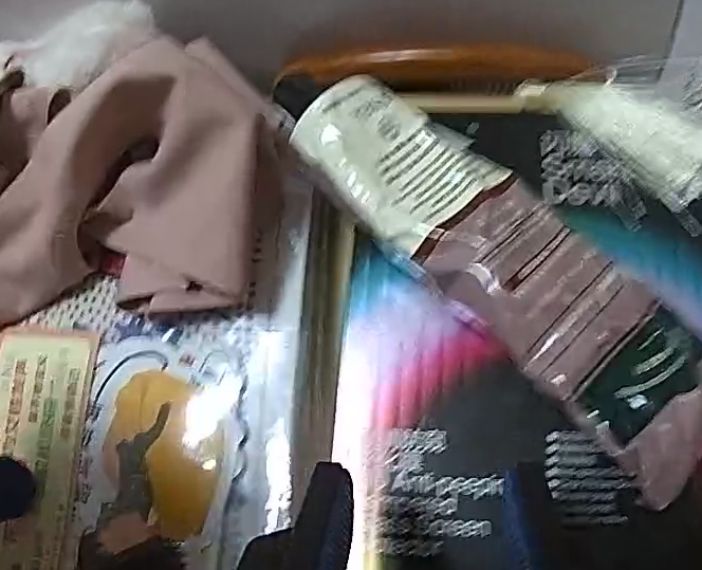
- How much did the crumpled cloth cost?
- The photo doesn't show a price for the cloth, so I can't tell.
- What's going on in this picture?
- It's a slightly blurry close view of assorted items, including a crumpled pinkish cloth, shiny plastic packaging and a tube-like item lying across a dark screen-protector pack, with dark gripper fingers at the bottom.
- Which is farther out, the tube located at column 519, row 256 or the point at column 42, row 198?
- The point at column 42, row 198.
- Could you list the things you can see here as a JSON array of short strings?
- ["crumpled dusty-pink cloth", "fluffy white item", "clear plastic packaging with a yellow-orange and dark design", "pale yellow label", "cream and pinkish-brown tube-like item", "dark screen-protector pack", "blurry pale wrapped item", "orange-brown curved object", "dark gripper fingers"]
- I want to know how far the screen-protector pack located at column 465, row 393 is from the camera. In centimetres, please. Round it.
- About 15 centimetres.
